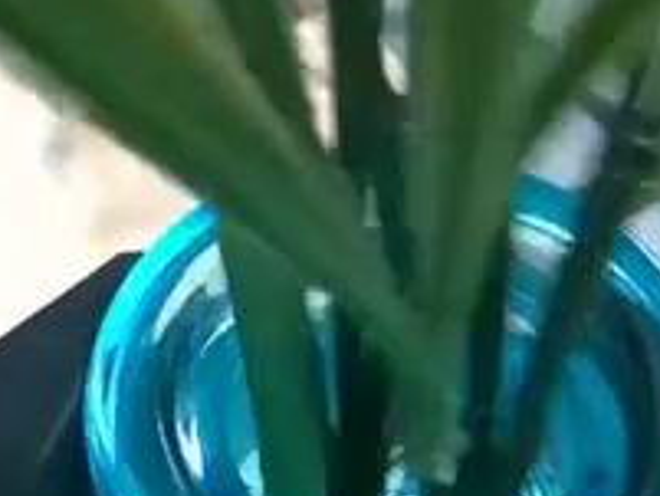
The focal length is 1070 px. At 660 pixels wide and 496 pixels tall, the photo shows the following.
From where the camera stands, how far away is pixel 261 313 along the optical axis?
0.246ft

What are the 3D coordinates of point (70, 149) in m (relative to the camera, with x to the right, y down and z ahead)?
(-0.095, -0.036, 0.386)

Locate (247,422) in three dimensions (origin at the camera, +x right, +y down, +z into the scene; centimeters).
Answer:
(-0.6, 1.3, 8.5)

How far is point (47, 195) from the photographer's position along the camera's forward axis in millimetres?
367

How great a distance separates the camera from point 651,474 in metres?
0.079

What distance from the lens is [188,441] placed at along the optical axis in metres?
0.084

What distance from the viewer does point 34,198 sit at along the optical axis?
365mm

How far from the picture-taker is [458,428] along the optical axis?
0.261 feet

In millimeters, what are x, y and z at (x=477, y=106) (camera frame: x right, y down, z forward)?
(8, -8, 59)

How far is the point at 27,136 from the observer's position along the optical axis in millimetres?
389

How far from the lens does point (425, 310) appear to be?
2.75 inches

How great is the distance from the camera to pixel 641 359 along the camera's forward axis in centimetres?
8.3
